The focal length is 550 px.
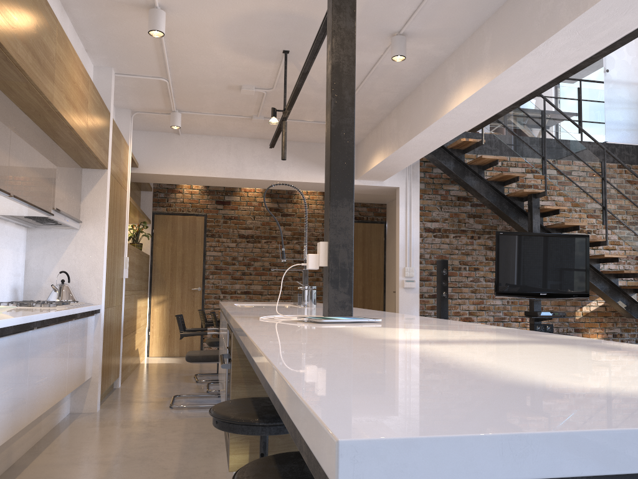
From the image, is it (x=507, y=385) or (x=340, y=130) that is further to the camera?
(x=340, y=130)

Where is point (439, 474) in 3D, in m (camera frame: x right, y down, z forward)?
(0.09, 0.17, 0.41)

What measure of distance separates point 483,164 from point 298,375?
6.54 metres

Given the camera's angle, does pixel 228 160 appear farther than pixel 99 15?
Yes

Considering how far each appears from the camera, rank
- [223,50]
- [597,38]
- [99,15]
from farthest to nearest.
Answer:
1. [223,50]
2. [99,15]
3. [597,38]

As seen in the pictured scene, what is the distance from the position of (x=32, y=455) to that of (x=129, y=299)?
9.54 ft

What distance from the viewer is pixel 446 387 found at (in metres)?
0.62

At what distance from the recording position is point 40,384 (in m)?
3.08

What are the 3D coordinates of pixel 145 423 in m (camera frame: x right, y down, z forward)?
(-1.30, 1.31, 4.14)

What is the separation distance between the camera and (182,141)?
21.8 ft

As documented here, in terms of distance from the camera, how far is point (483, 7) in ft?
11.8

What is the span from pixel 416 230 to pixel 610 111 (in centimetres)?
337

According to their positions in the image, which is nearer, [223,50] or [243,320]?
[243,320]

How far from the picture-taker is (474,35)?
3.94 meters

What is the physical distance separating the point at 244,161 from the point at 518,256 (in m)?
3.44

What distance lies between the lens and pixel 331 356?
89 centimetres

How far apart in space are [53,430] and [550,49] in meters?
4.08

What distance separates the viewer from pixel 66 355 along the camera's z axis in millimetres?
3657

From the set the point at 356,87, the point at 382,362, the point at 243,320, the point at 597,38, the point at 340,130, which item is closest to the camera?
the point at 382,362

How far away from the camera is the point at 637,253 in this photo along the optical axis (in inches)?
306

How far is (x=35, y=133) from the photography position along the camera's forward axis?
3337 millimetres

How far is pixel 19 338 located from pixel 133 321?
152 inches

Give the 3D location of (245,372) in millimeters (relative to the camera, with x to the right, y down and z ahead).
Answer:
(-299, 502, 2239)
